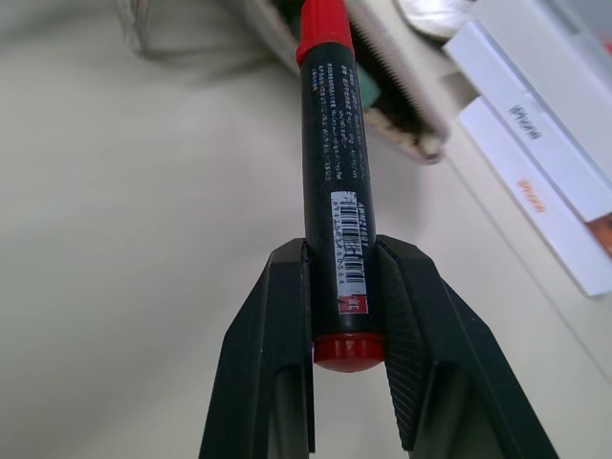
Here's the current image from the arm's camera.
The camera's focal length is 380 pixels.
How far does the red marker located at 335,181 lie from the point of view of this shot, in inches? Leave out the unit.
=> 3.6
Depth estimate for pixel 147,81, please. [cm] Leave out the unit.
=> 18.8
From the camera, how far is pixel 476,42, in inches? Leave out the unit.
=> 11.5
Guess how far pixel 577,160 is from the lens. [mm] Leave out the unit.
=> 276
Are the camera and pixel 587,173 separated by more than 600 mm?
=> No.
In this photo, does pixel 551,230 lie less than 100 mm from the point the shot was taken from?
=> No.
